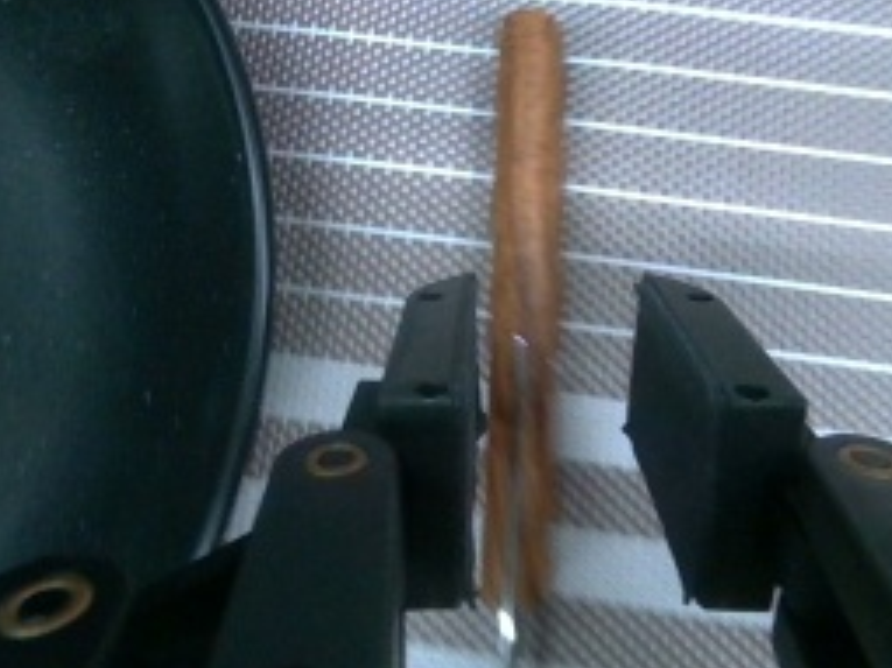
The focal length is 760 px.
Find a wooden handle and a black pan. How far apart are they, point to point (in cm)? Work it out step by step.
Wooden handle: pixel (529, 61), depth ~ 13.8 cm
Black pan: pixel (5, 229), depth ~ 13.5 cm
Gap in the image plane ~ 9.9 cm
Depth gap = 13.8 - 13.5 = 0.3 cm
Distance = sqrt(gap in the image plane**2 + depth gap**2) = sqrt(9.9**2 + 0.3**2) = 9.9 cm
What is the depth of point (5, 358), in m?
0.132
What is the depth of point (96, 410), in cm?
12.7
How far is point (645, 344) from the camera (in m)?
0.098
